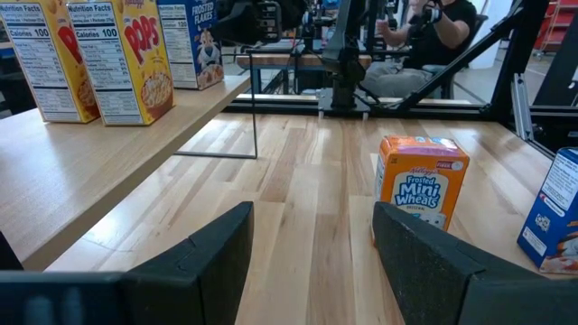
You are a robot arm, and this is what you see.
Would you need to slide right to line up with the blue cereal box at column 548, row 235? Answer: Yes.
tcp to the orange box at column 422, row 162 along the approach axis, how far
Roughly is fine. Reply in plain English. Answer: Approx. 165 mm.
Does aligning the hand with the yellow cereal box at column 117, row 25 involve moving right? Answer: No.
Tell me the sideways distance I'd have to cover to line up with the orange box at column 422, row 162. Roughly is fine. Reply in plain English. Answer: Just about 114 mm to the right.
Given the gripper's current pointing direction, how far ahead of the fingertips is the yellow cereal box at column 117, row 25? Roughly is fine. Reply in plain English. Answer: Around 153 mm to go.
From the hand camera, give the yellow cereal box at column 117, row 25's vertical offset from the gripper centerline. Roughly is fine. Reply in plain English. Answer: That's 81 mm up, gripper frame.
State the up/down offset of the blue cereal box at column 548, row 235 from the gripper's pointing line in the end effector's frame. Roughly is fine. Reply in plain English. Answer: Move 108 mm down.
Along the gripper's axis, how far is the blue cereal box at column 548, row 235 ahead of the jaws? Roughly is fine. Reply in plain English. Answer: The blue cereal box at column 548, row 235: 150 mm.
